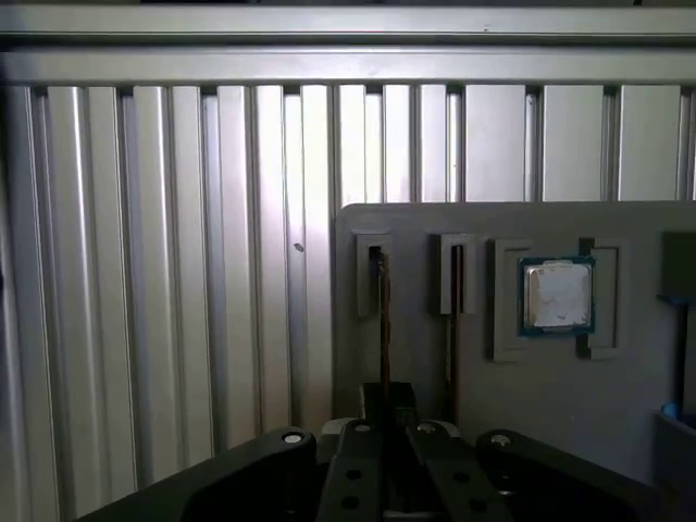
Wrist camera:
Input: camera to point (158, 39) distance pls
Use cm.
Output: 20.0cm
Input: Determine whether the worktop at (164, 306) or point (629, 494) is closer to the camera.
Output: point (629, 494)
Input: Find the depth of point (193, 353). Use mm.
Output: 212mm
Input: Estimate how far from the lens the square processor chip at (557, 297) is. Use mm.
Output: 198mm
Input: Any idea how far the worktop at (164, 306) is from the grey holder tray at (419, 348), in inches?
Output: 4.9in
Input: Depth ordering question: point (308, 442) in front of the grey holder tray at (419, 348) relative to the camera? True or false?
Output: true
